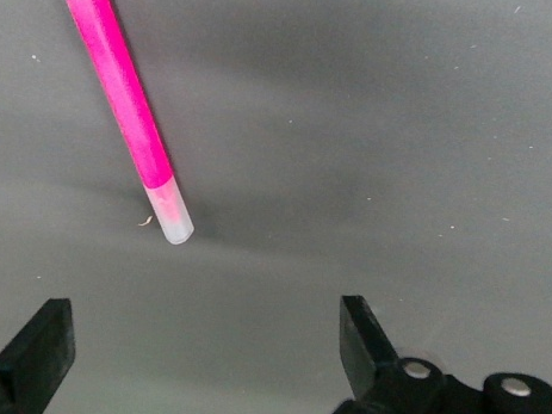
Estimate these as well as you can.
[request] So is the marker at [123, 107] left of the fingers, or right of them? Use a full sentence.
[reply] To line up with the marker at [123, 107], the gripper must shift left.
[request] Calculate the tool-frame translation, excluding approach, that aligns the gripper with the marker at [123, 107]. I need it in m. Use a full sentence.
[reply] The alignment correction needed for the marker at [123, 107] in the gripper frame is 0.039 metres left and 0.078 metres up.
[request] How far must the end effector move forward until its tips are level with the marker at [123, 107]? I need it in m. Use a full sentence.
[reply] Along where the gripper points, the separation between its tips and the marker at [123, 107] is 0.042 metres.
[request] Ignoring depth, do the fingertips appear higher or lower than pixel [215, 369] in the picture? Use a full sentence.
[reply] In the picture, the fingertips appear higher than pixel [215, 369].
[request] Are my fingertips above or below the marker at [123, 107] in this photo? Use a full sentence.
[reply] In the photo, the fingertips are below the marker at [123, 107].
